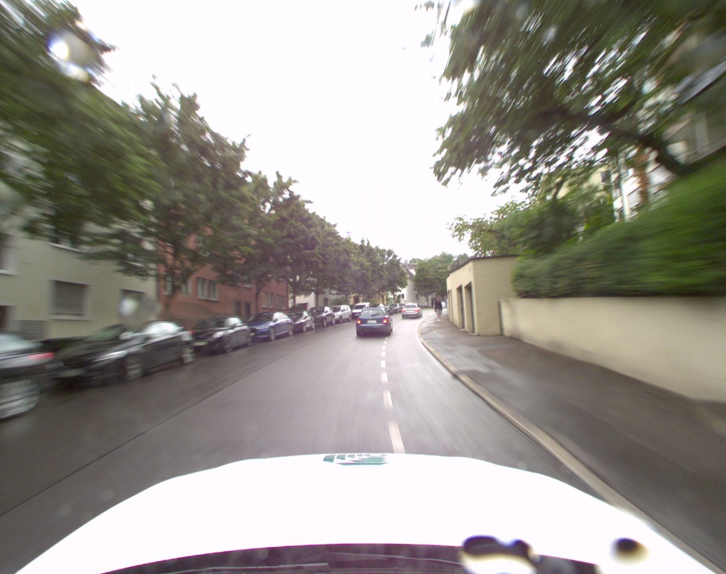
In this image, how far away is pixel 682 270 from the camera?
4930mm

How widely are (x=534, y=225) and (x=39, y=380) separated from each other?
12004 mm

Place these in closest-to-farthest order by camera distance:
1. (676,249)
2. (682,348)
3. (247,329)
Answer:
1. (676,249)
2. (682,348)
3. (247,329)

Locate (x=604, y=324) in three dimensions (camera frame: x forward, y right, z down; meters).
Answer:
(7.51, 4.51, 0.71)

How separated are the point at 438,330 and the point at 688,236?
16573mm

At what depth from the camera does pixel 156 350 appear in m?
10.0

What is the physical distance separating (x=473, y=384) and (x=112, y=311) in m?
17.2

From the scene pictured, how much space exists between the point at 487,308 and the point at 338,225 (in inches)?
1027

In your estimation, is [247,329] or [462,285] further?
[462,285]

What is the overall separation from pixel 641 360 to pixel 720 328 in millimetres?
1763

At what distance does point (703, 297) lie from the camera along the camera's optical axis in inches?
196

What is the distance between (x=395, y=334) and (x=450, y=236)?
8436 mm

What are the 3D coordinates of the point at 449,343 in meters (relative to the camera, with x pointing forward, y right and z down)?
(13.93, 3.02, 1.97)

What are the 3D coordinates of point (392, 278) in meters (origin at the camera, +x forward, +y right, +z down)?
(62.05, 4.58, -1.28)

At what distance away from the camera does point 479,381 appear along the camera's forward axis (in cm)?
727

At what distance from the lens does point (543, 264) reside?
9.95 m

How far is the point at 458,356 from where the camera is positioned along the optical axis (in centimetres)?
1054

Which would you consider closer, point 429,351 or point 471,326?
point 429,351

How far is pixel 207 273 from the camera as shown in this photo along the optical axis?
86.2 ft

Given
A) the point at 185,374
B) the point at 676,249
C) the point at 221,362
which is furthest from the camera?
the point at 221,362

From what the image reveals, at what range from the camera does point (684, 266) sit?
16.4 ft

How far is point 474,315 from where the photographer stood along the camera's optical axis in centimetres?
1686

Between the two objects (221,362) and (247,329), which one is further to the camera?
(247,329)
